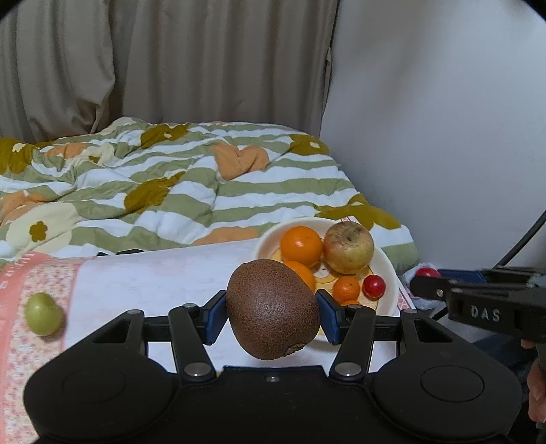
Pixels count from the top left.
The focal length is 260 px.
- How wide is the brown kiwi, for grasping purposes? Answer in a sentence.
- I'd estimate 4.7 centimetres.
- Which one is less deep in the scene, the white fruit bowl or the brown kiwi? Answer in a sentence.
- The closer one is the brown kiwi.
